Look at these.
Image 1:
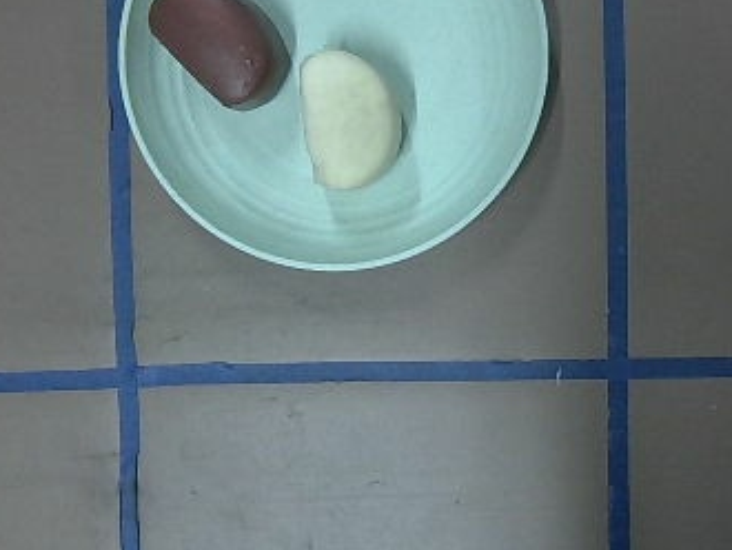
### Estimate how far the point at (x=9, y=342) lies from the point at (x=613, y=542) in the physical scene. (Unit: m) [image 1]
around 0.316 m

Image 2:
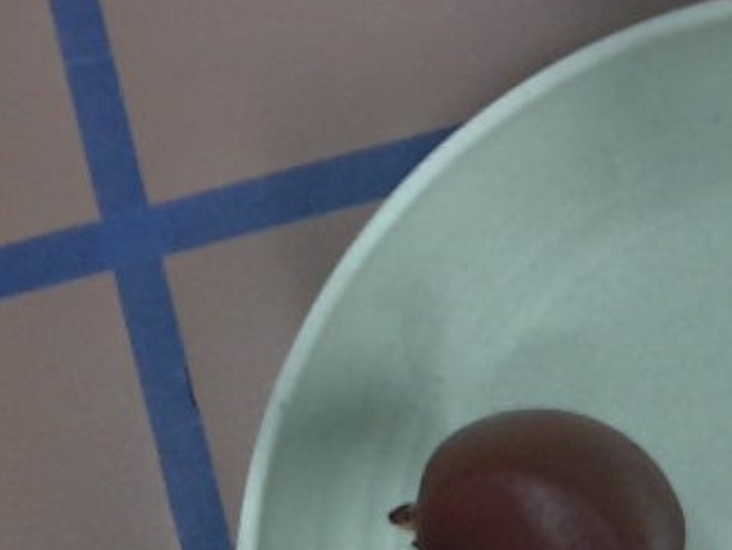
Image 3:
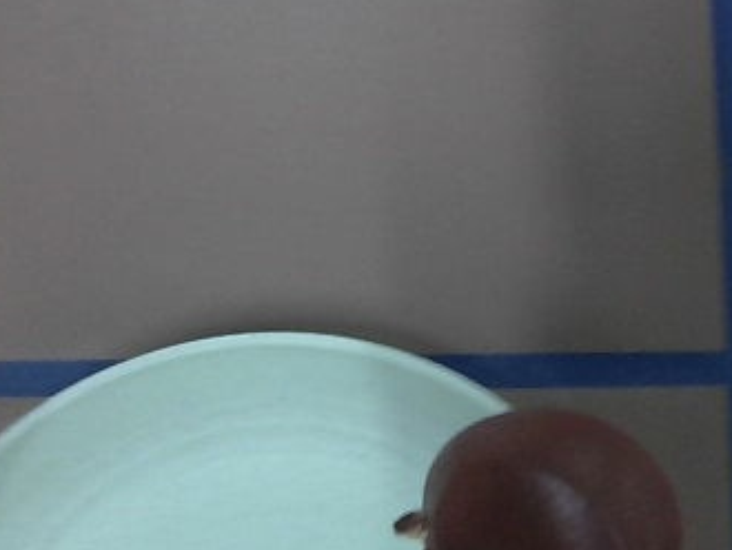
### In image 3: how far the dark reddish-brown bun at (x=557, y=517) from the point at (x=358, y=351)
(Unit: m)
around 0.125 m

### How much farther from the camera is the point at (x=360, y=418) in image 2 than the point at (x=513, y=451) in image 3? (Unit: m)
0.027 m

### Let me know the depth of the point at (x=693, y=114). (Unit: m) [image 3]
around 0.299 m

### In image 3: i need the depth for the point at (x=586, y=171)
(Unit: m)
around 0.297 m

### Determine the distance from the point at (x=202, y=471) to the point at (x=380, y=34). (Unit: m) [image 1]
around 0.233 m

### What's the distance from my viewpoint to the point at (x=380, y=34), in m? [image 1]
around 0.500 m

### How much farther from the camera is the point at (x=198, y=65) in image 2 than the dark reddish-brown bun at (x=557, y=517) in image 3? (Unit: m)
0.056 m

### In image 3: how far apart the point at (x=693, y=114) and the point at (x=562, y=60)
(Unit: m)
around 0.042 m

